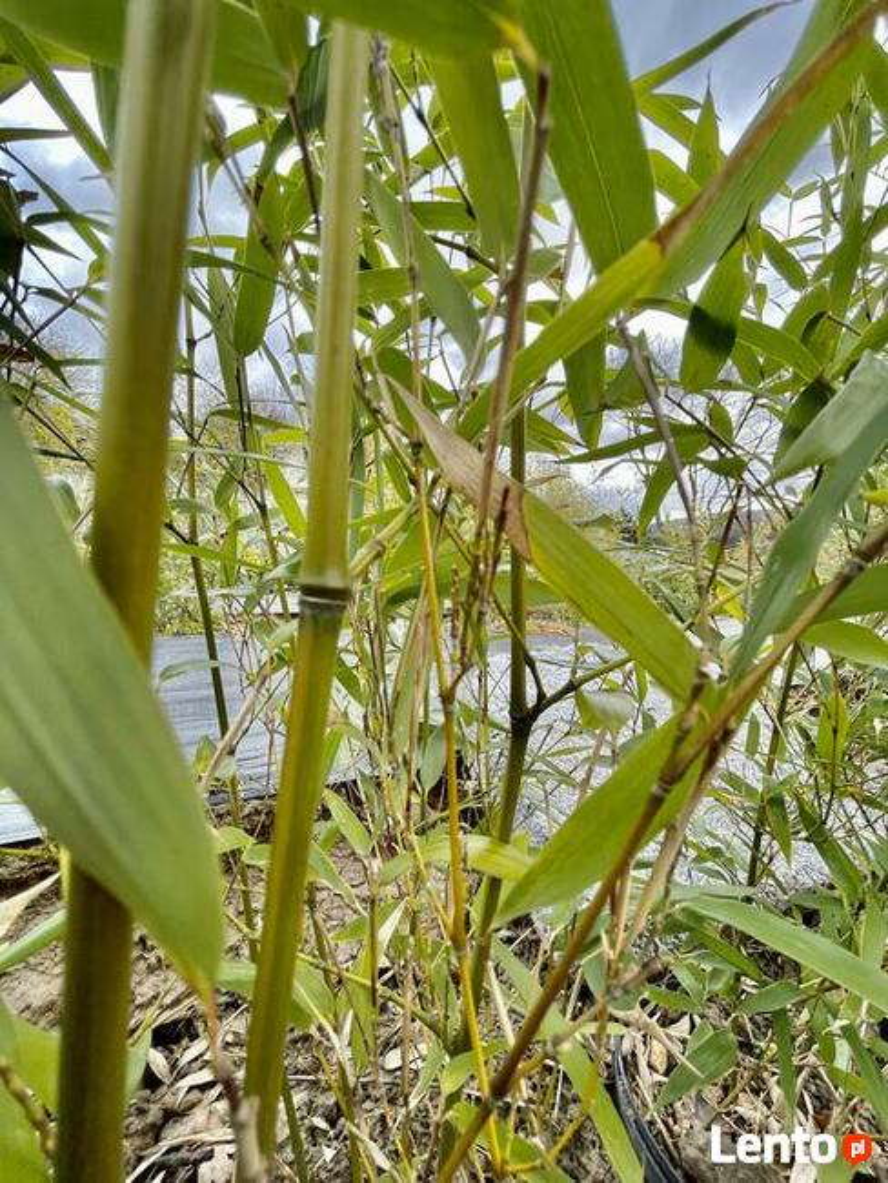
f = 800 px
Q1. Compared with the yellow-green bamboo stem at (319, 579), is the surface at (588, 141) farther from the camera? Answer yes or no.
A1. yes

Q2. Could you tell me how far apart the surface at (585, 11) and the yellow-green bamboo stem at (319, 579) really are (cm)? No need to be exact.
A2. 21 centimetres

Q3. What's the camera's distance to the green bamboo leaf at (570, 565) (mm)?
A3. 274 millimetres

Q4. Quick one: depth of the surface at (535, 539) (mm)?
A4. 274 millimetres

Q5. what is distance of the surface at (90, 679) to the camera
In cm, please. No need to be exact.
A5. 19 centimetres

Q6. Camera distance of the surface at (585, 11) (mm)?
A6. 270 millimetres

